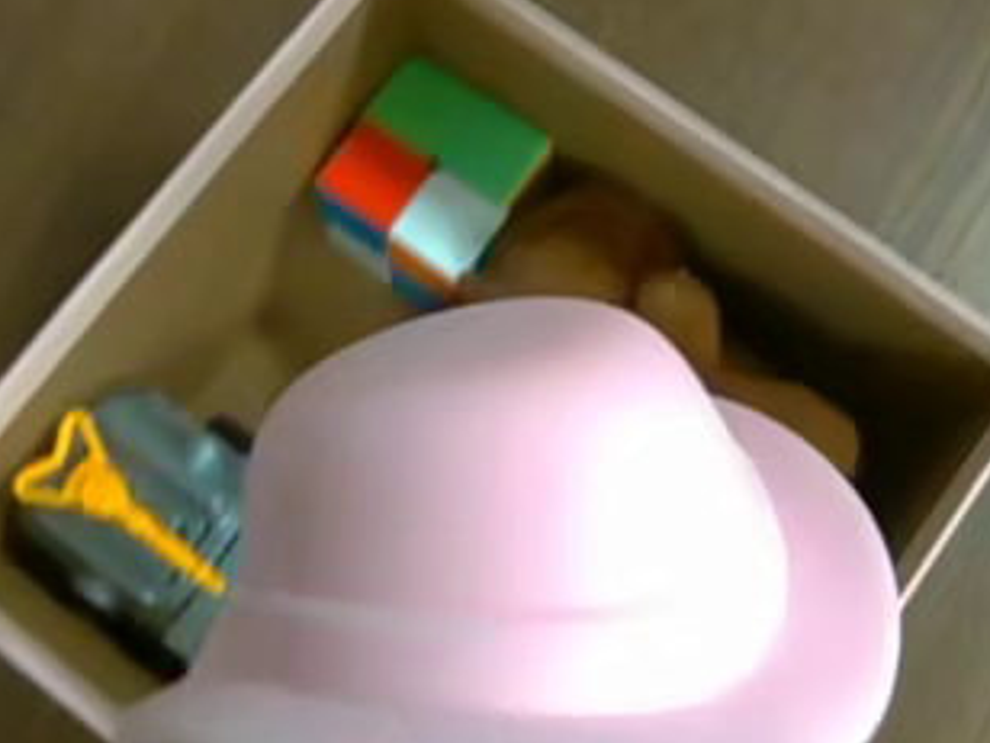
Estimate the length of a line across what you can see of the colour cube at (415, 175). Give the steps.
Actual span: about 4.9 cm
Edge pixels: (352, 132), (495, 231)
Apparent span = sqrt((495 - 352)^2 + (231 - 132)^2) = 174 px
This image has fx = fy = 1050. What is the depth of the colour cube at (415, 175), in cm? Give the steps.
Depth = focal length * actual span / apparent span = 1050 * 4.9 / 174 = 29.6 cm
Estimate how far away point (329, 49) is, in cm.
25.2
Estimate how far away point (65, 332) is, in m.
0.235
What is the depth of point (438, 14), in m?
0.263
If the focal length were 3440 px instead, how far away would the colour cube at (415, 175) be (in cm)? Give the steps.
Depth = focal length * actual span / apparent span = 3440 * 4.9 / 174 = 96.9 cm
